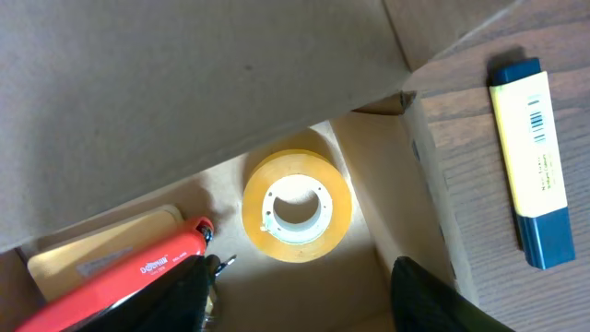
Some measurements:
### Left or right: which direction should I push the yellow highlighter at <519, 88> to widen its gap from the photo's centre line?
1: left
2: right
2

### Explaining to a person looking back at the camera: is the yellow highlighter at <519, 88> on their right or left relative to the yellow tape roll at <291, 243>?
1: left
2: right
1

